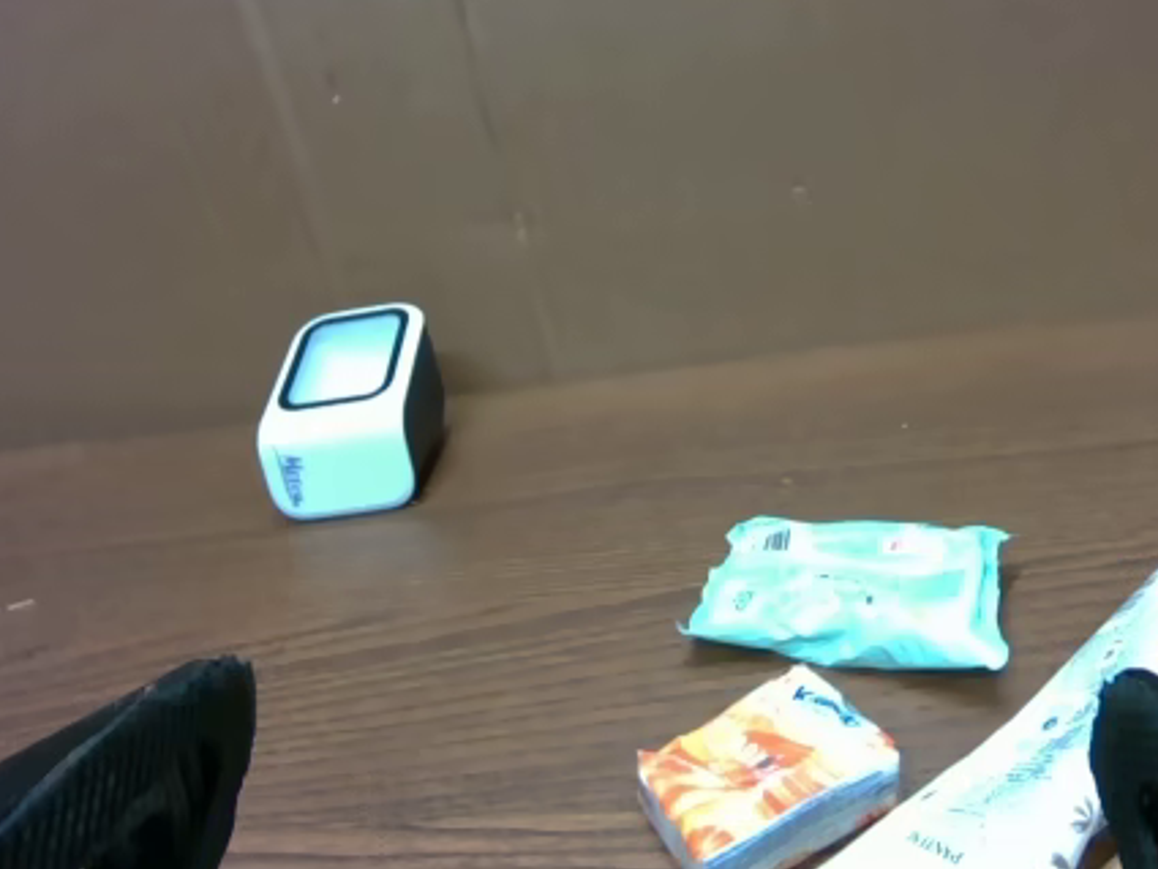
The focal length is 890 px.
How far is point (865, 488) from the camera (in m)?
0.463
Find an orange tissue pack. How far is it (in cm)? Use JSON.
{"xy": [764, 785], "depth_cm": 27.3}
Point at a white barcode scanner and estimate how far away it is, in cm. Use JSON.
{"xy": [350, 429], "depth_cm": 51.5}
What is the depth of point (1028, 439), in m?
0.477
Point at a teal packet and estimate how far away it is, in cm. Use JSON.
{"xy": [865, 595], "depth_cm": 34.9}
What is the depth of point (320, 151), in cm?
61.7
